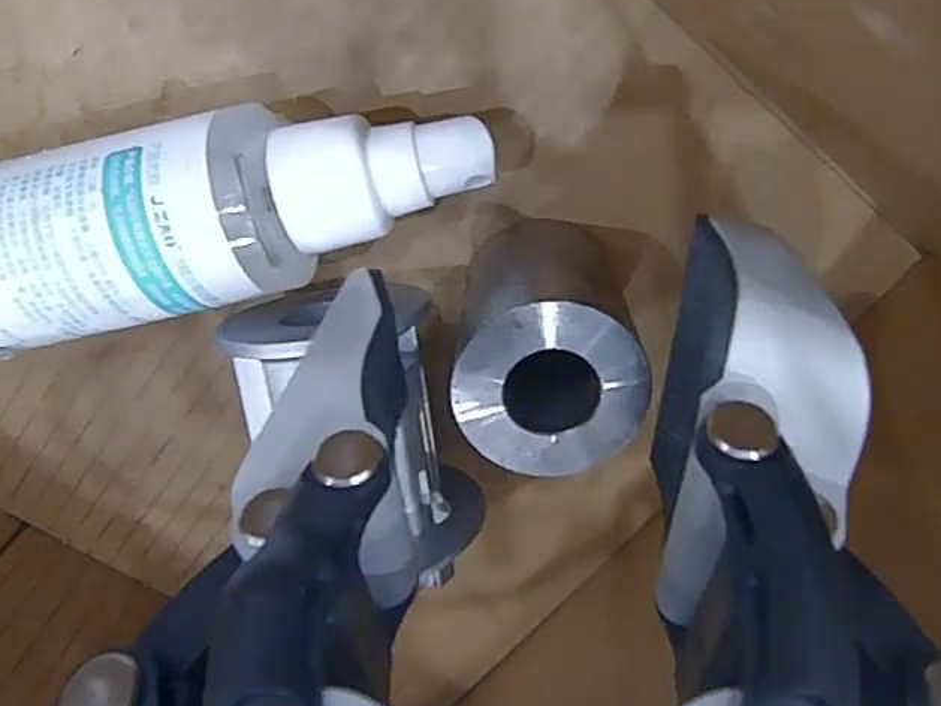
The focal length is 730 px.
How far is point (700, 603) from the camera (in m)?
0.083
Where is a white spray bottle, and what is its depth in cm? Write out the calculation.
Position in the image: (108, 247)
Edges: (130, 131), (171, 320)
Size in pixels = √((171 − 130)² + (320 − 131)²) = 193 px
Real size ≈ 3.9 cm
Depth = focal length × real size ÷ size in pixels = 730 × 3.9 ÷ 193 = 14.8 cm
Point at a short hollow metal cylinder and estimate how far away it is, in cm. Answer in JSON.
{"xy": [549, 370], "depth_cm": 15.2}
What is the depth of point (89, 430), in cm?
19.8
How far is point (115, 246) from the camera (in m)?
0.139
